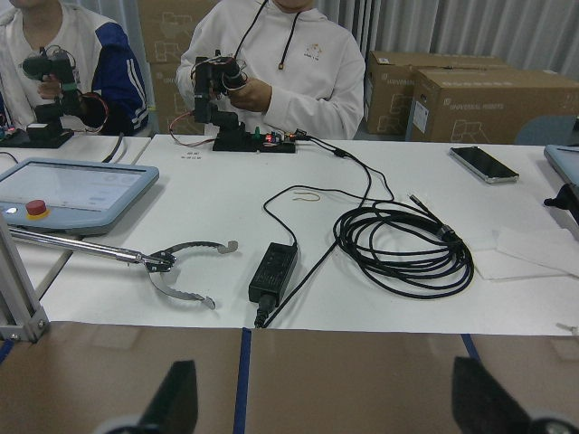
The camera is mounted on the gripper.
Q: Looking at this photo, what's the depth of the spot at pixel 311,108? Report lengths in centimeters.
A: Depth: 122 centimeters.
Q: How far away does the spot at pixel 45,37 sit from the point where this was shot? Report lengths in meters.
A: Estimated at 1.22 meters.
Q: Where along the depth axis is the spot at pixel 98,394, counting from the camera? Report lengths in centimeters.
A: Approximately 39 centimeters.
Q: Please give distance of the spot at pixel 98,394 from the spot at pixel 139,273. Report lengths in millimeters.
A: My estimate is 261 millimeters.
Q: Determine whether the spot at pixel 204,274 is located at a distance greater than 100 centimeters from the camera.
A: No
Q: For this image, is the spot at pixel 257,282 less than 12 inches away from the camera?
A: No
